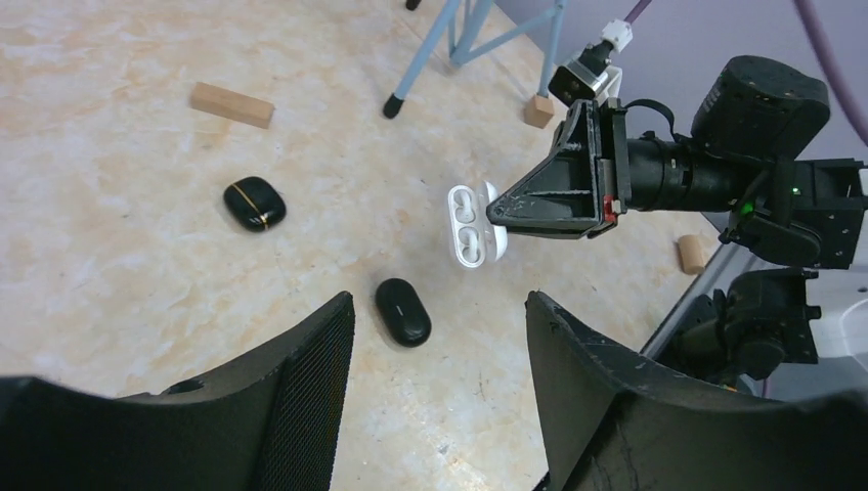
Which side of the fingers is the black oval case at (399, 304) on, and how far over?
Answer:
left 4 centimetres
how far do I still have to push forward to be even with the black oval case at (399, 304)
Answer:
13 centimetres
